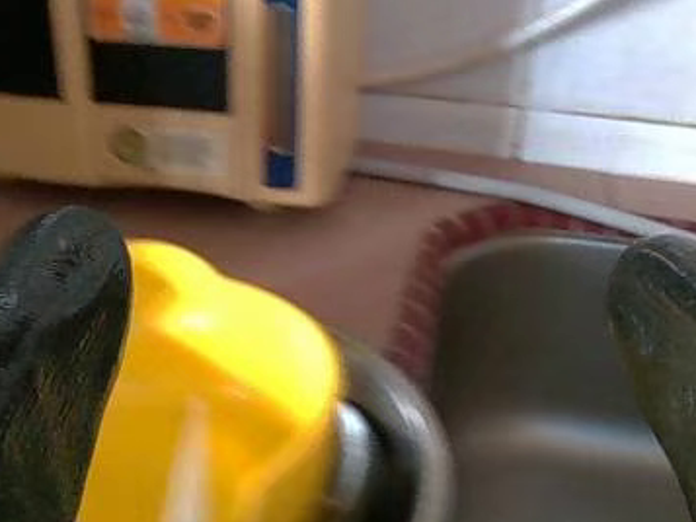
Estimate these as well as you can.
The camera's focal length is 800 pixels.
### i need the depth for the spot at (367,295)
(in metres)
Roughly 0.370 m.

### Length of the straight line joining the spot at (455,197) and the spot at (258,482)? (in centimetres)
Roughly 31.5 cm.

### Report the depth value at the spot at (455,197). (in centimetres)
Roughly 47.5 cm.

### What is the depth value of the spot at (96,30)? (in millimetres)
Roughly 366 mm.

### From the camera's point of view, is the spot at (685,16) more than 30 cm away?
Yep.

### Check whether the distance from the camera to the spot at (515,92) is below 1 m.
Yep.

